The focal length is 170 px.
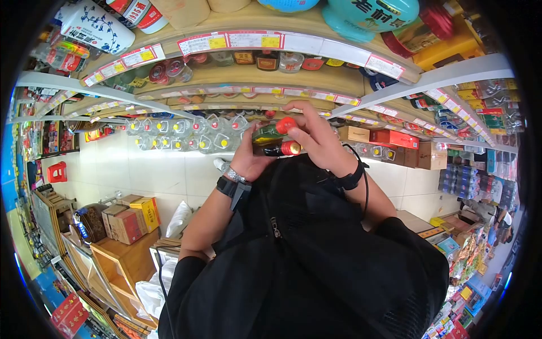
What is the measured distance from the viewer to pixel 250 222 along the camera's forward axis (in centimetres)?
31.5

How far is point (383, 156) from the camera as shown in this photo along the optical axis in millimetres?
1309

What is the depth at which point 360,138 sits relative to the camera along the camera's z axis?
3.574 feet

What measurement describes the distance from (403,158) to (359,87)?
103.2cm

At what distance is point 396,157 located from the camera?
1.191 metres

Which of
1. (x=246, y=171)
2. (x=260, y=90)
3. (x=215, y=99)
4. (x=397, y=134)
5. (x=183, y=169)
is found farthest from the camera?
(x=183, y=169)

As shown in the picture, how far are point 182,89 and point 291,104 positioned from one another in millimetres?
428

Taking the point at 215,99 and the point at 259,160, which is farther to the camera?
the point at 215,99

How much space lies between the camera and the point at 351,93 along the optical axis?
50.0cm

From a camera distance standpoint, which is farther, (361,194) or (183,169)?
(183,169)

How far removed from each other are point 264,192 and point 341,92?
0.422m

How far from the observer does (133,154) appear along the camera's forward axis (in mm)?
1451

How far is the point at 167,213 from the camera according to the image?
1520mm

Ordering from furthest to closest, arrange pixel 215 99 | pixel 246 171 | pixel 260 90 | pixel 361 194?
pixel 215 99, pixel 260 90, pixel 246 171, pixel 361 194

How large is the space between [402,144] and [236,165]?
1.137 m

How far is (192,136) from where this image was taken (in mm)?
1261

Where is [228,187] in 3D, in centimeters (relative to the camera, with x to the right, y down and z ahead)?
(-8.7, 3.5, 38.5)

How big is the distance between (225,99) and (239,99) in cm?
7.0

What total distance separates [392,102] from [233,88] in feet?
1.932

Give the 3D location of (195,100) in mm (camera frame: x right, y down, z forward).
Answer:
(-342, -340, 732)

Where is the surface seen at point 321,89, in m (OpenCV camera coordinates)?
(0.179, -0.269, 0.498)

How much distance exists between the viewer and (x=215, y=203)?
0.400 metres
